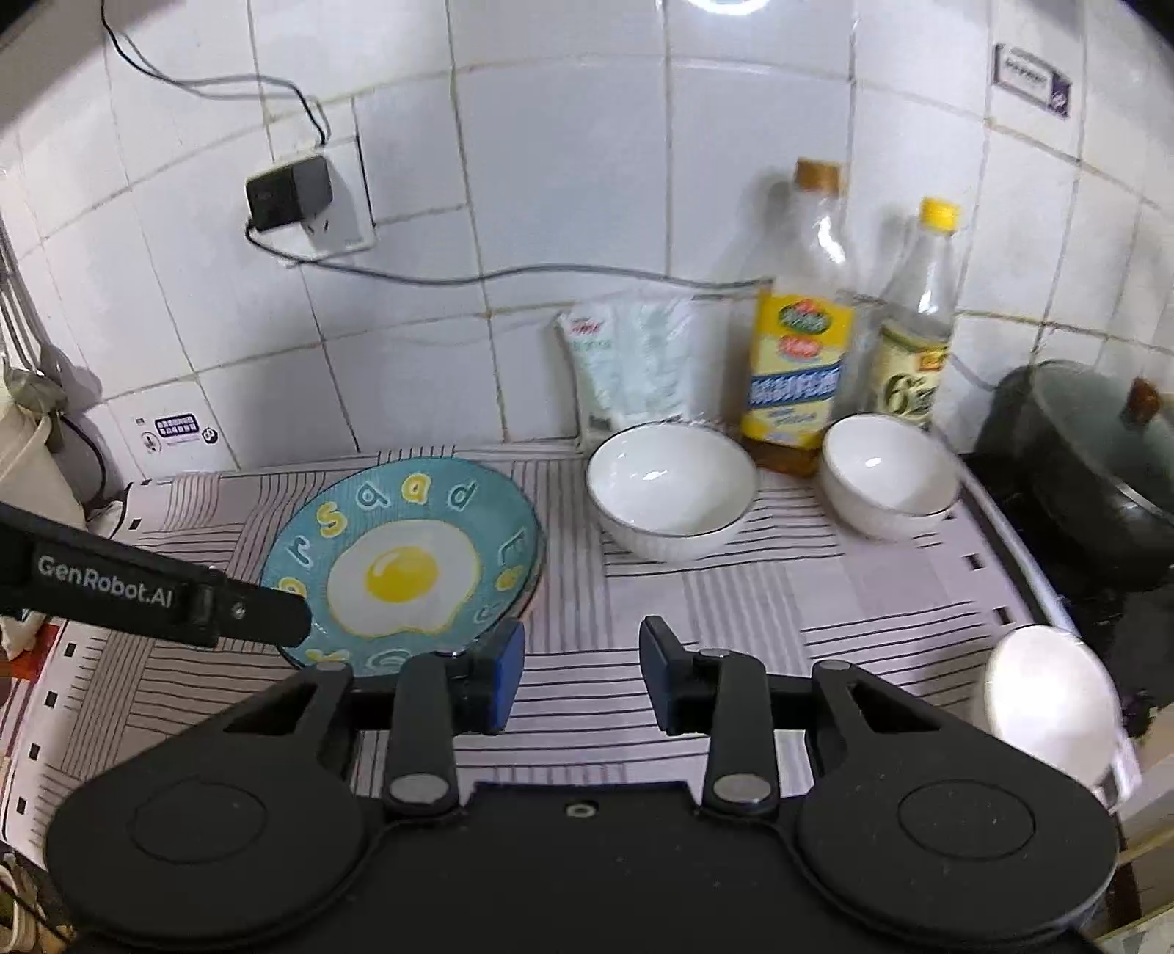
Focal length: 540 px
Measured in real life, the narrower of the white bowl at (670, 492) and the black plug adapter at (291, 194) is the black plug adapter.
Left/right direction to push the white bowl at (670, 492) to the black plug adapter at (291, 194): left.
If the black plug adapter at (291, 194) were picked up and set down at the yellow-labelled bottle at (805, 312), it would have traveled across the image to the right.
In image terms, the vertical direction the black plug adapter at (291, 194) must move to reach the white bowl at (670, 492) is down.
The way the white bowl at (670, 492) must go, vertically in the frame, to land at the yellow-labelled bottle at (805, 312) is up.
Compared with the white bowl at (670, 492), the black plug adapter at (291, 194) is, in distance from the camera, closer.
